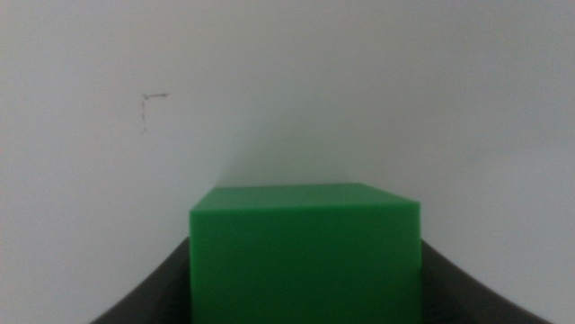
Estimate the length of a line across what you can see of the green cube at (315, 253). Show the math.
Actual span ~ 5.3 cm
Edge pixels: (190, 253), (420, 253)
Span in pixels = 420 - 190 = 230 px
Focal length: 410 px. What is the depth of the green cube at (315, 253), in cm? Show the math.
Distance from the camera = focal length * actual span / span in pixels = 410 * 5.3 / 230 = 9.4 cm
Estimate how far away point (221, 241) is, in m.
0.089
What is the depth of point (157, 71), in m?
0.136
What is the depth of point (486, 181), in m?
0.148
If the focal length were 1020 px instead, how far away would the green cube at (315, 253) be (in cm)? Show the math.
Distance from the camera = focal length * actual span / span in pixels = 1020 * 5.3 / 230 = 23.5 cm
